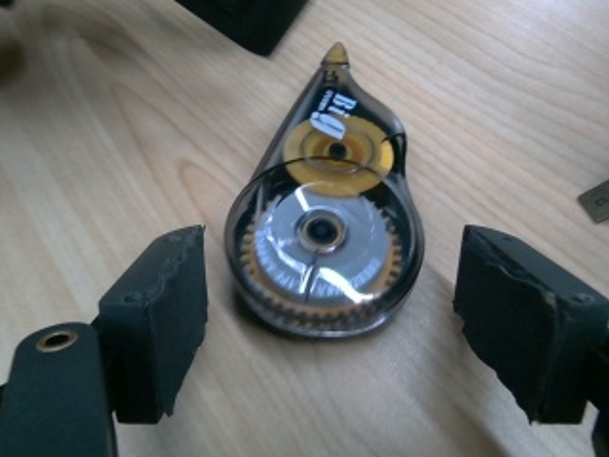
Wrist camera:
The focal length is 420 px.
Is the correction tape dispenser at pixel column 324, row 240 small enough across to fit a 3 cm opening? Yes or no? No.
